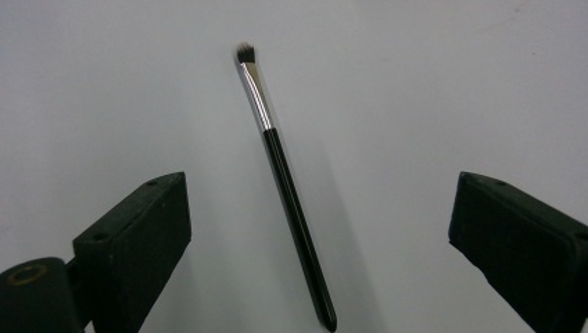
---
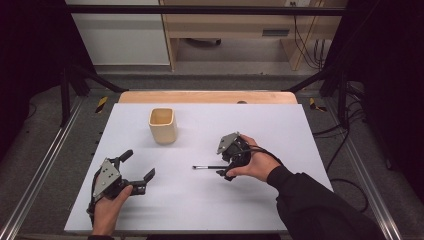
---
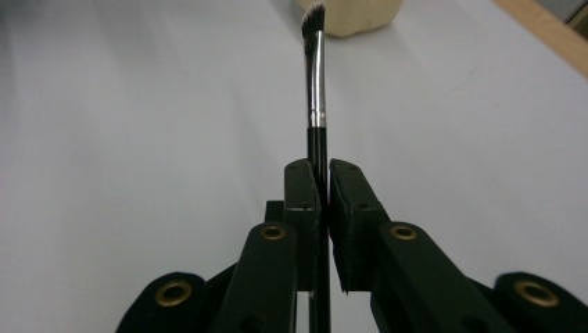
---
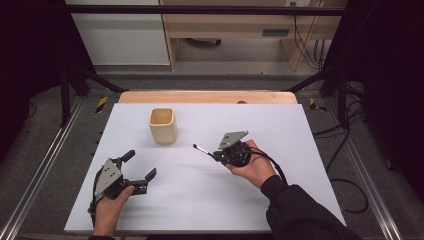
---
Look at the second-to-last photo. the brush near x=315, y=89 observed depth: 96 mm
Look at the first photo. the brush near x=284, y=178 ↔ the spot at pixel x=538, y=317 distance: 109 mm
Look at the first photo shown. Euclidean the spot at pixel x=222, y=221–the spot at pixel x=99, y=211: 56 mm
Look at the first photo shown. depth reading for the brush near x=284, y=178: 155 mm
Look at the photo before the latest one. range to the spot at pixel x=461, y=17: 300 mm
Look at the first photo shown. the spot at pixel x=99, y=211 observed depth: 137 mm
